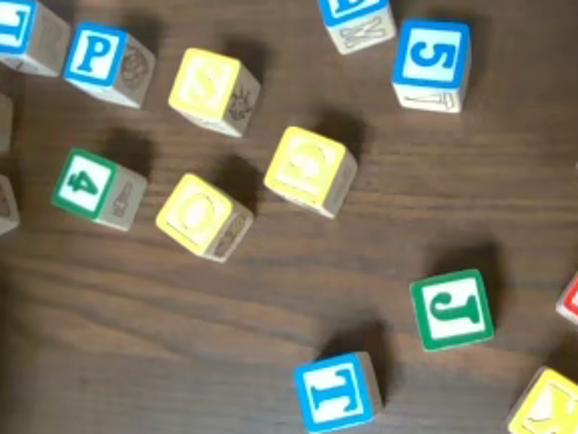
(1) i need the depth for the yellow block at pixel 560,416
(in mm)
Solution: Somewhere near 260 mm.
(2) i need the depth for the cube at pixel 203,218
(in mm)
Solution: Somewhere near 304 mm.
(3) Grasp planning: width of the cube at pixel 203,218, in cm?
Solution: 3.9 cm or so.
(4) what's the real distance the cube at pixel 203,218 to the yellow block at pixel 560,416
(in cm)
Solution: I'd say 17.9 cm.
